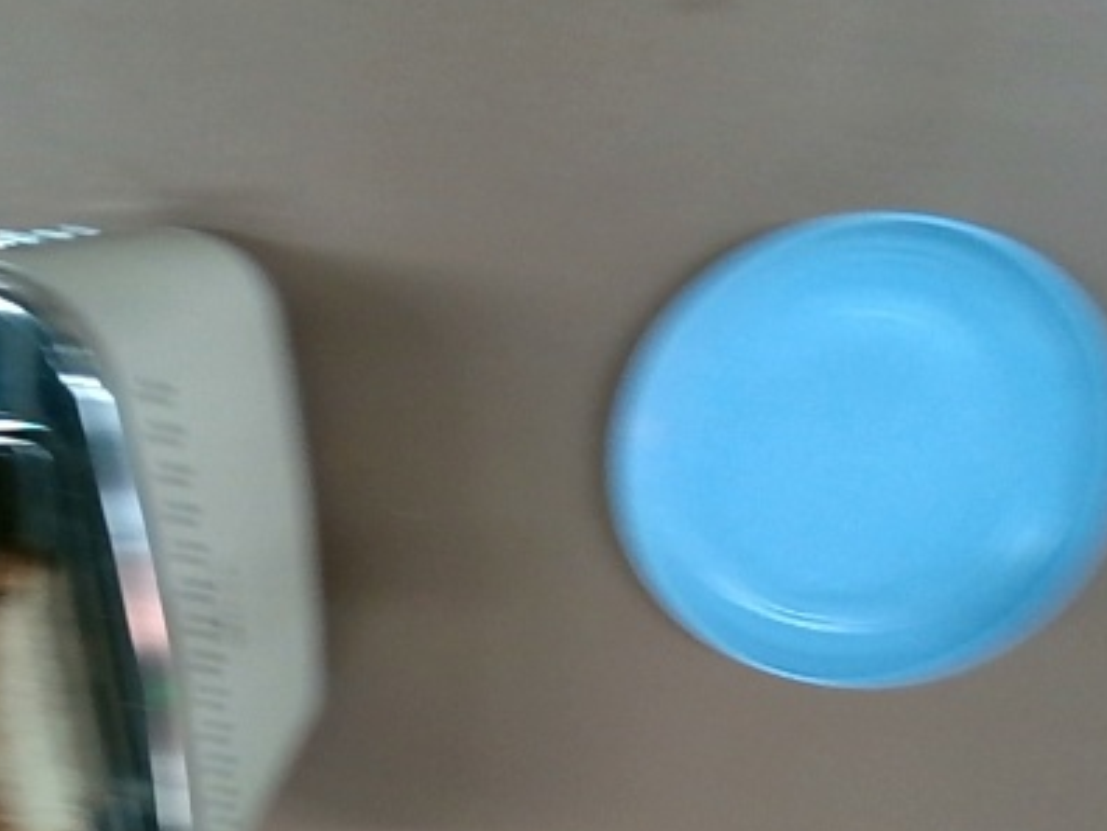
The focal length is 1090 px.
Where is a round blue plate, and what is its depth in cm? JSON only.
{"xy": [870, 432], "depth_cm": 45.0}
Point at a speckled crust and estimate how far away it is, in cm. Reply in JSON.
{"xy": [1, 650], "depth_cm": 30.9}
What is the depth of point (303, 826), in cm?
56.2
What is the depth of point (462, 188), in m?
0.447
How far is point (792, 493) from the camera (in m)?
0.462
